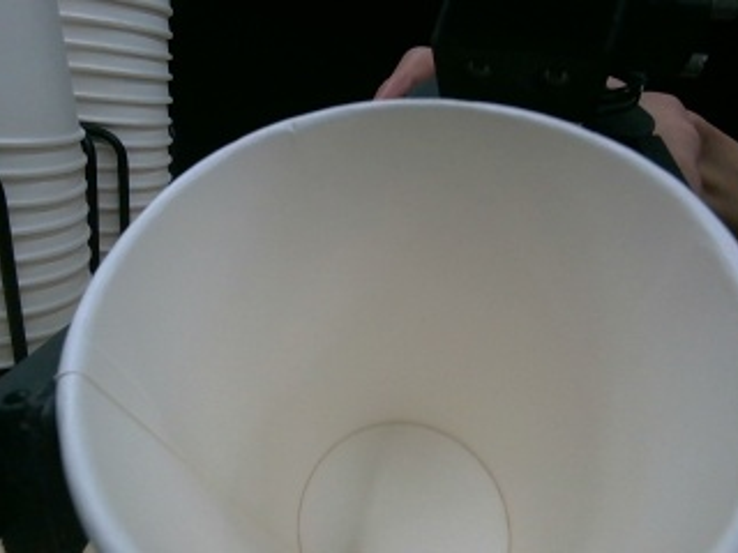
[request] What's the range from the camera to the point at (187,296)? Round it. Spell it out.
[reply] eight centimetres
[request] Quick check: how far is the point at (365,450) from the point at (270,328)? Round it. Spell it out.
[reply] five centimetres
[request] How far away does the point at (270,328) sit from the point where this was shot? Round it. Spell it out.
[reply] ten centimetres
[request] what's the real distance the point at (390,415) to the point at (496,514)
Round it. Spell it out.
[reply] three centimetres
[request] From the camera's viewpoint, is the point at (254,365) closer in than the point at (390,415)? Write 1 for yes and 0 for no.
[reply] 1
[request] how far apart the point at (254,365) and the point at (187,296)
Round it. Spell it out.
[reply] two centimetres
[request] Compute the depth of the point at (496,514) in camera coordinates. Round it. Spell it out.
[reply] eleven centimetres
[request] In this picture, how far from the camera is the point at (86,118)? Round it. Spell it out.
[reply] twenty-nine centimetres
